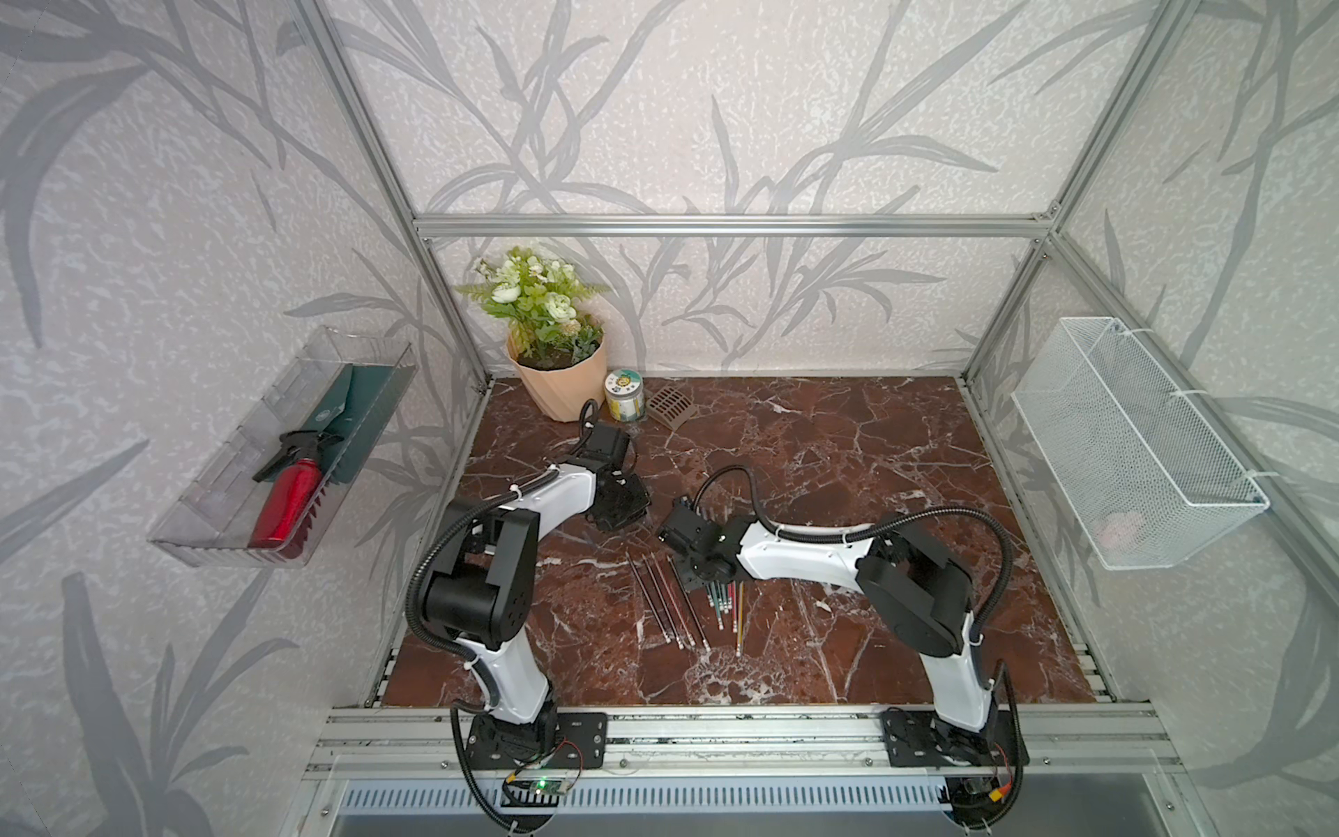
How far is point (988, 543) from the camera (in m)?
0.955
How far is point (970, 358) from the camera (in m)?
1.235
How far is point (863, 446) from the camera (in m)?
1.101
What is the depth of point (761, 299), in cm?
112.2
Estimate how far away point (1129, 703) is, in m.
0.824
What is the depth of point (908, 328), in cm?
118.2
